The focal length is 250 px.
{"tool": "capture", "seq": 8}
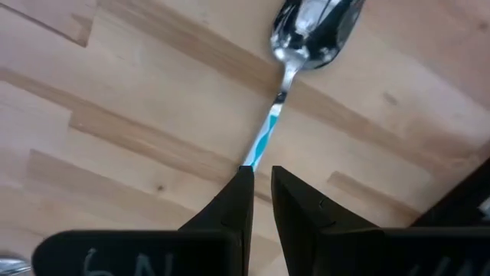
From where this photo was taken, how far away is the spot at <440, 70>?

15.1 centimetres

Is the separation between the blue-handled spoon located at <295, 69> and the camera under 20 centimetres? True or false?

true

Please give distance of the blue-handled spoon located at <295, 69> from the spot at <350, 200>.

11.7 centimetres

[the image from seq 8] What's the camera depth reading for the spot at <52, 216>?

20.7 centimetres

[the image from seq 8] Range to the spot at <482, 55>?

14.6 centimetres

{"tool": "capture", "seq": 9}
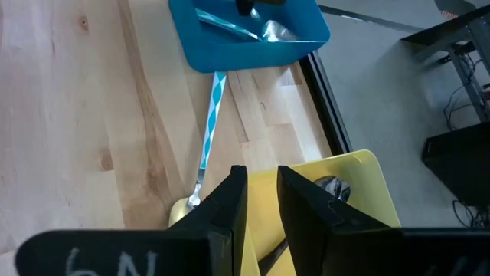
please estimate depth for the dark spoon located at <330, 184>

28.4 centimetres

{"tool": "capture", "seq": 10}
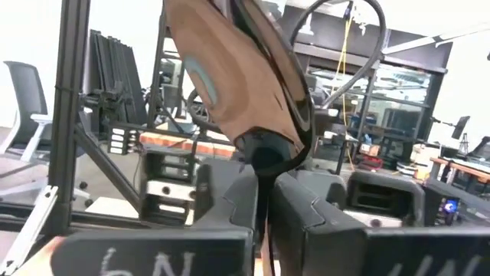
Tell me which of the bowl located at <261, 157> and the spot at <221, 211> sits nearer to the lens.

the spot at <221, 211>

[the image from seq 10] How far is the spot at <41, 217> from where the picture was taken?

45.6 centimetres

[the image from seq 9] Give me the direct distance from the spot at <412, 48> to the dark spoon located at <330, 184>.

286.9 centimetres

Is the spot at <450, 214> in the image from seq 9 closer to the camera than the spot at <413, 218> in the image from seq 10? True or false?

false

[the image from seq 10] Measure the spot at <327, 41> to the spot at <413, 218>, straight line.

455.2 centimetres

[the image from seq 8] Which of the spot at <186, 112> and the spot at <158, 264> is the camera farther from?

the spot at <186, 112>

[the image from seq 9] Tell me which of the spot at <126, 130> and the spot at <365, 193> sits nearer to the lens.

the spot at <126, 130>

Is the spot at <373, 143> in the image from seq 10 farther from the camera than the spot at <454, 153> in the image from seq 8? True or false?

true

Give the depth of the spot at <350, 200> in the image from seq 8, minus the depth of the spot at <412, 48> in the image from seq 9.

-227.9 centimetres

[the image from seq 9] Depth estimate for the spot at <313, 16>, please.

33.6 centimetres

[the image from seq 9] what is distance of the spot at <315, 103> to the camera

36.4 centimetres

